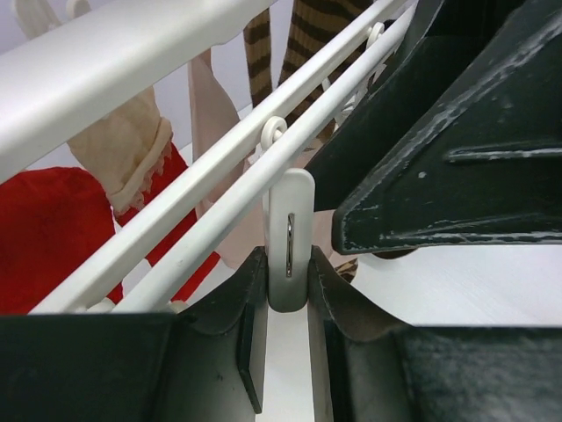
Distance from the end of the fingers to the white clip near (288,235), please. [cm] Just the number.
3.4
